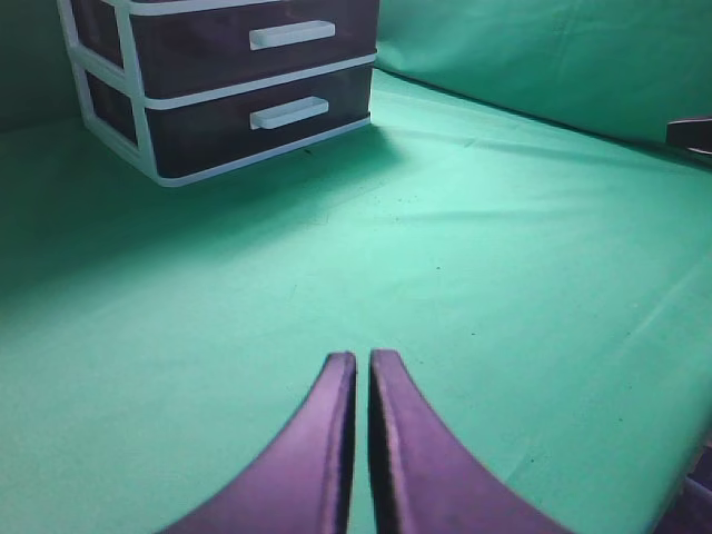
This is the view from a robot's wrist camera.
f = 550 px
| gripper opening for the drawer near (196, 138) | 7.5 cm |
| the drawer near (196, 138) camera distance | 62.2 cm |
